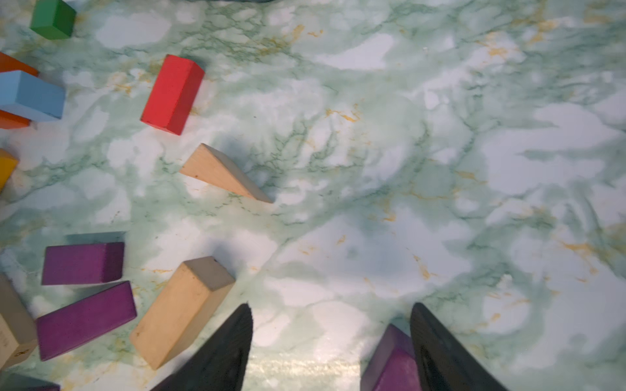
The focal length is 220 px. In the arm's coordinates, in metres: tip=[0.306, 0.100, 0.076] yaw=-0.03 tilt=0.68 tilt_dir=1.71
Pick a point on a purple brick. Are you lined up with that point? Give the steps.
Purple brick: pixel (77, 323)
Spot straight below the gripper: (337, 285)
Error right in the image ≈ -0.196 m
Error up in the image ≈ -0.029 m
Image right, in the arm's axes = (cos(yaw), sin(yaw)) = (cos(-0.03), sin(-0.03)) = (1.000, -0.030)
Image up, in the arm's axes = (-sin(yaw), cos(yaw)) = (0.030, 1.000)
Move = error right × image right + error up × image up = -0.196 × (1.000, -0.030) + (-0.029) × (0.030, 1.000) = (-0.197, -0.023) m
New position = tip + move = (0.306, 0.100) + (-0.197, -0.023) = (0.109, 0.077) m
Distance to move = √((-0.197)² + (-0.023)²) = 0.198 m
Lined up (within 0.02 m)? 0.198 ≥ 0.02, so no
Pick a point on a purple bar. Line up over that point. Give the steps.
Purple bar: pixel (390, 373)
Spot straight below the gripper: (337, 285)
Error right in the image ≈ 0.030 m
Error up in the image ≈ -0.037 m
Image right, in the arm's axes = (cos(yaw), sin(yaw)) = (cos(-0.03), sin(-0.03)) = (1.000, -0.030)
Image up, in the arm's axes = (-sin(yaw), cos(yaw)) = (0.030, 1.000)
Move = error right × image right + error up × image up = 0.030 × (1.000, -0.030) + (-0.037) × (0.030, 1.000) = (0.029, -0.038) m
New position = tip + move = (0.306, 0.100) + (0.029, -0.038) = (0.335, 0.062) m
Distance to move = √(0.029² + (-0.038)²) = 0.048 m
Already lined up (within 0.02 m)? 0.048 ≥ 0.02, so no
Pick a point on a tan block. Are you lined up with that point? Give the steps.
Tan block: pixel (201, 282)
Spot straight below the gripper: (337, 285)
Error right in the image ≈ -0.087 m
Error up in the image ≈ 0.003 m
Image right, in the arm's axes = (cos(yaw), sin(yaw)) = (cos(-0.03), sin(-0.03)) = (1.000, -0.030)
Image up, in the arm's axes = (-sin(yaw), cos(yaw)) = (0.030, 1.000)
Move = error right × image right + error up × image up = -0.087 × (1.000, -0.030) + 0.003 × (0.030, 1.000) = (-0.087, 0.006) m
New position = tip + move = (0.306, 0.100) + (-0.087, 0.006) = (0.219, 0.106) m
Distance to move = √((-0.087)² + 0.006²) = 0.087 m
Lined up (within 0.02 m)? 0.087 ≥ 0.02, so no
